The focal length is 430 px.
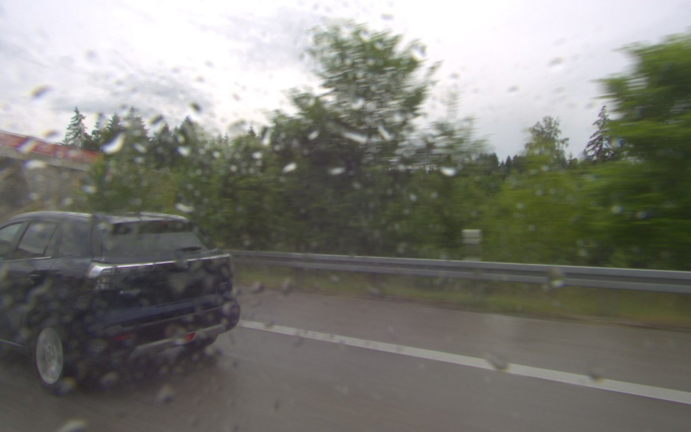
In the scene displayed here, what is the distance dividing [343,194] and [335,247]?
5.06ft

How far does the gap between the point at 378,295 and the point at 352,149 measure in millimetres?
4707

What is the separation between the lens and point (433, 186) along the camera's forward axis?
1184 cm

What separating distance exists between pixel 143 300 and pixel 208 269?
21.7 inches

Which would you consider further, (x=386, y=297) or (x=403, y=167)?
(x=403, y=167)

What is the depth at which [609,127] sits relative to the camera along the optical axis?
863cm

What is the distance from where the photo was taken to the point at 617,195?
929 cm

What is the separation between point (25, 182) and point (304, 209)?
30.1 m

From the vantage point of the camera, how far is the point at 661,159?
8.26 m

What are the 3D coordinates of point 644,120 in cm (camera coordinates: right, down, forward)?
(601, -185, 866)

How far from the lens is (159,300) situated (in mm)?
2947

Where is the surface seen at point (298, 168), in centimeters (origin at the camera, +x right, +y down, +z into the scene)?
(-131, -127, 1194)

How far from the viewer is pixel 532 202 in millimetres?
10484

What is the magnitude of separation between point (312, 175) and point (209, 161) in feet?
22.7

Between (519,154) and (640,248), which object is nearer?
(640,248)

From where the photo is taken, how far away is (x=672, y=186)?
362 inches

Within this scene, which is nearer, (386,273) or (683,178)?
(386,273)

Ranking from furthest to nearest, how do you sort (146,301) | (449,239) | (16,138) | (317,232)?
1. (16,138)
2. (317,232)
3. (449,239)
4. (146,301)

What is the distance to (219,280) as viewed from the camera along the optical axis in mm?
2759

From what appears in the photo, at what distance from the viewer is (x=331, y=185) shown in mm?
12119

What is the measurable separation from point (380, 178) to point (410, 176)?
0.89m

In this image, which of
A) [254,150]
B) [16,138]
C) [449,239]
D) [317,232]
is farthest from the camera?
[16,138]

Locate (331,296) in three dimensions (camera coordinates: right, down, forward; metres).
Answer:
(-0.28, 1.60, 8.79)
